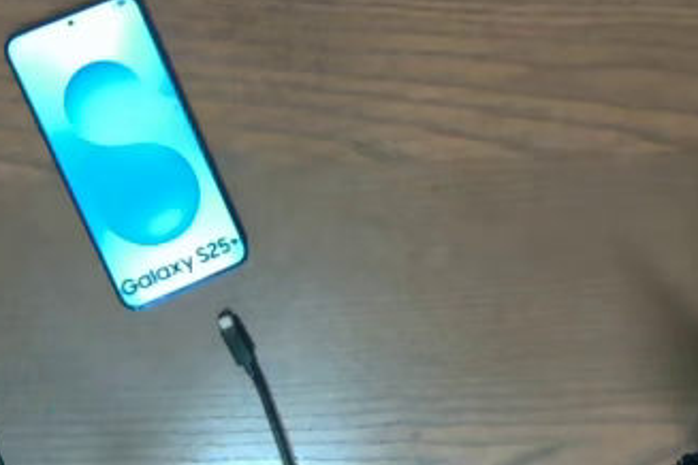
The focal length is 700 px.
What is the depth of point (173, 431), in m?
0.389
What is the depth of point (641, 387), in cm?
43.7
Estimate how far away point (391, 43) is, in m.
0.397
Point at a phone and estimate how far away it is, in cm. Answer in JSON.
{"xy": [88, 58], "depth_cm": 36.0}
